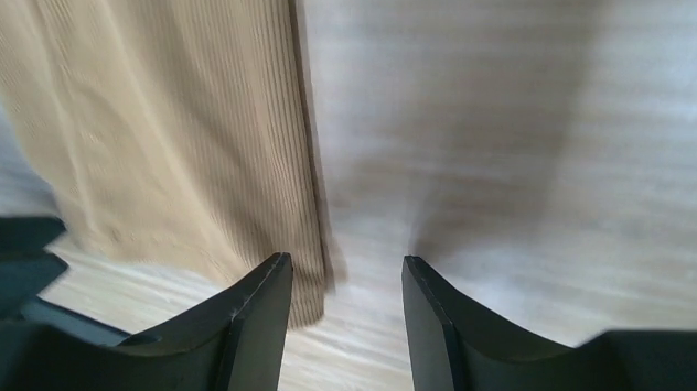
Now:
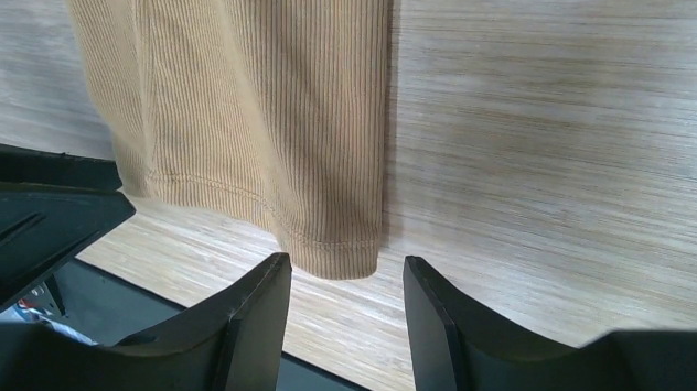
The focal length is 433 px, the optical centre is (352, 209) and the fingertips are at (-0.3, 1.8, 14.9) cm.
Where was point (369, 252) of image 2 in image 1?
[314, 300]
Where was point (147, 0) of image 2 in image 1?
[62, 73]
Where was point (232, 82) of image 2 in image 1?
[158, 146]
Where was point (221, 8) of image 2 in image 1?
[135, 81]
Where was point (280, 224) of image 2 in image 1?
[225, 277]
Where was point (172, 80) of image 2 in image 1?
[101, 146]
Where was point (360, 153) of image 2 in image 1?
[291, 210]
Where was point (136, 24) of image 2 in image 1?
[55, 95]
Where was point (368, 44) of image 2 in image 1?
[285, 111]
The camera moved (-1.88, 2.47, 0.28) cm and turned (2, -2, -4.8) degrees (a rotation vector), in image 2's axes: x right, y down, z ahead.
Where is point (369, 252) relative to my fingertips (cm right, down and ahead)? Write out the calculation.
Same point in image 1: (314, 300)
Lens distortion: small
Corrected for the turn = (314, 300) rotated by (-2, 2, 4.8) degrees = (321, 313)
Shift in y = 313 − 252 = 61 px
Pixels from centre = 313 − 209 = 104 px
Depth = (focal length × move down − pixels from centre × move ahead) / shift = (433 × 2.47 − 104 × 0.28) / 61 = (1069.51 − 29.12) / 61 = 1040.39 / 61 = 17.1 cm
Right of the camera = (x − centre x) × depth / focal length = (369 − 352) × 17.1 / 433 = 0.7 cm
Down from the camera = (y − centre y) × depth / focal length = (252 − 209) × 17.1 / 433 = 1.7 cm
From the fingertips = (right, down, depth) − fingertips = (0.7, 1.7, 17.1) − (-0.3, 1.8, 14.9) = (1.0, -0.1, 2.2) cm
Would the fingertips close on that exact spot? maybe
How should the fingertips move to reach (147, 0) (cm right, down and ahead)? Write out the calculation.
Same point in image 1: (62, 73)
Lens distortion: small
Corrected for the turn = (62, 73) rotated by (-2, 2, 4.8) degrees = (98, 70)
Shift in y = 70 − 0 = 70 px
Pixels from centre = 70 − 209 = -139 px
Depth = (focal length × move down − pixels from centre × move ahead) / shift = (433 × 2.47 − (-139) × 0.28) / 70 = (1069.51 − (-38.92)) / 70 = 1108.43 / 70 = 15.8 cm
Right of the camera = (x − centre x) × depth / focal length = (147 − 352) × 15.8 / 433 = -7.5 cm
Down from the camera = (y − centre y) × depth / focal length = (0 − 209) × 15.8 / 433 = -7.6 cm
From the fingertips = (right, down, depth) − fingertips = (-7.5, -7.6, 15.8) − (-0.3, 1.8, 14.9) = (-7.2, -9.4, 0.9) cm
Would the fingertips close on that exact spot? no
